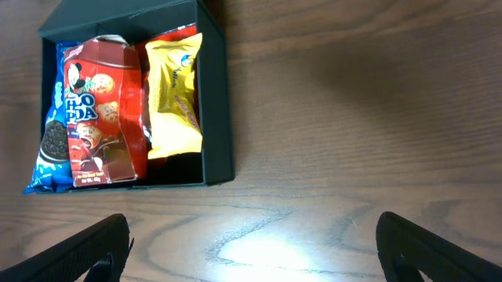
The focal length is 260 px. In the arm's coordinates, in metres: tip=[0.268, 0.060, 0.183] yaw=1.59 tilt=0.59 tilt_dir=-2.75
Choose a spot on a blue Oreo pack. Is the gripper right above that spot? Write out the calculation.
Blue Oreo pack: pixel (51, 178)
Where the gripper would land: (291, 191)
Offset right in the picture: about -0.230 m
Offset up in the picture: about 0.014 m
Picture right, in the arm's axes = (cos(yaw), sin(yaw)) = (cos(1.59), sin(1.59)) = (-0.019, 1.000)
Picture up, in the arm's axes = (-sin(yaw), cos(yaw)) = (-1.000, -0.019)
Move = offset right * picture right + offset up * picture up = -0.230 * (-0.019, 1.000) + 0.014 * (-1.000, -0.019) = (-0.010, -0.230) m
Goal = tip + move = (0.268, 0.060) + (-0.010, -0.230) = (0.258, -0.170) m
Distance to move = sqrt((-0.010)^2 + (-0.230)^2) = 0.230 m
Lined up (within 0.02 m)? 0.230 >= 0.02, so no
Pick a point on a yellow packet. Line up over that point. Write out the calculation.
Yellow packet: pixel (176, 136)
Where the gripper would land: (291, 191)
Offset right in the picture: about -0.091 m
Offset up in the picture: about 0.053 m
Picture right, in the arm's axes = (cos(yaw), sin(yaw)) = (cos(1.59), sin(1.59)) = (-0.019, 1.000)
Picture up, in the arm's axes = (-sin(yaw), cos(yaw)) = (-1.000, -0.019)
Move = offset right * picture right + offset up * picture up = -0.091 * (-0.019, 1.000) + 0.053 * (-1.000, -0.019) = (-0.051, -0.092) m
Goal = tip + move = (0.268, 0.060) + (-0.051, -0.092) = (0.217, -0.032) m
Distance to move = sqrt((-0.051)^2 + (-0.092)^2) = 0.105 m
Lined up already (within 0.02 m)? 0.105 >= 0.02, so no
